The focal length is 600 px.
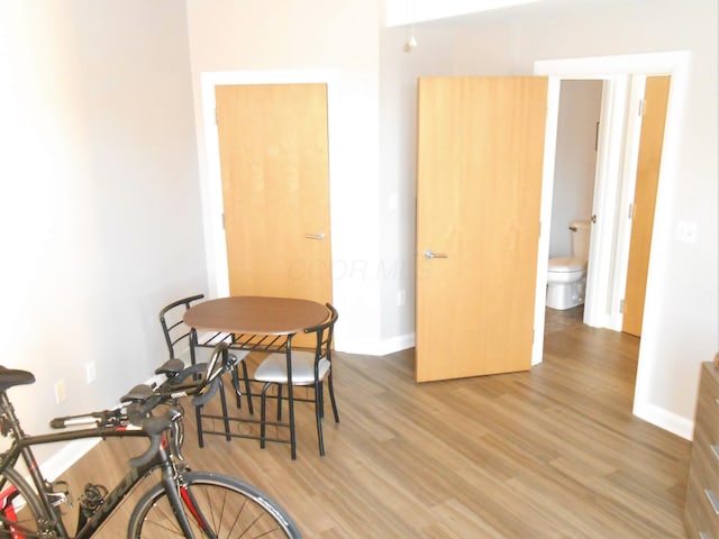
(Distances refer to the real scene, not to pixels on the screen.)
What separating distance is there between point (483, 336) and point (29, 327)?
271 centimetres

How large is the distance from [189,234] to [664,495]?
10.9 feet

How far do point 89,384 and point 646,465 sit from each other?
118 inches

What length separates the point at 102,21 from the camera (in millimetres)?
3320

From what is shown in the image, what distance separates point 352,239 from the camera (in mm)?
4297

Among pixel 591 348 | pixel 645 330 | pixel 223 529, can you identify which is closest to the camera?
pixel 223 529

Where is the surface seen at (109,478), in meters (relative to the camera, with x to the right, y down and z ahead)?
(-1.26, 1.06, 3.01)

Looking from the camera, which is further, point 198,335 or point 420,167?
point 198,335

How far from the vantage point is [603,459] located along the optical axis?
10.2 ft

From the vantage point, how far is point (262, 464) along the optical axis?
10.2 ft

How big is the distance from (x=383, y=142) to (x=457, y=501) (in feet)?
7.81

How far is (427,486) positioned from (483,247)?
1640 mm

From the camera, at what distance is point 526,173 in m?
3.83

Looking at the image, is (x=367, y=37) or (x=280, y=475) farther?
(x=367, y=37)

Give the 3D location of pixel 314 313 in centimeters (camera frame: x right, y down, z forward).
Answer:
(-25, 24, 327)

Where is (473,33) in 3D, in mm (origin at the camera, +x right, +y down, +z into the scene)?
(804, -1668, 4203)

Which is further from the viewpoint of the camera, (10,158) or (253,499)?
(10,158)

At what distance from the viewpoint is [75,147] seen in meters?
3.15

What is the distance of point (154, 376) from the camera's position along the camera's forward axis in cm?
389

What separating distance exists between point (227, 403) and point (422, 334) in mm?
1344

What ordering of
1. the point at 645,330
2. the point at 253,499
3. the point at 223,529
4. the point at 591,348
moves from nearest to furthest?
the point at 253,499, the point at 223,529, the point at 645,330, the point at 591,348

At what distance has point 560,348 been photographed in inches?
180

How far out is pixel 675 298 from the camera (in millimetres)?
3223
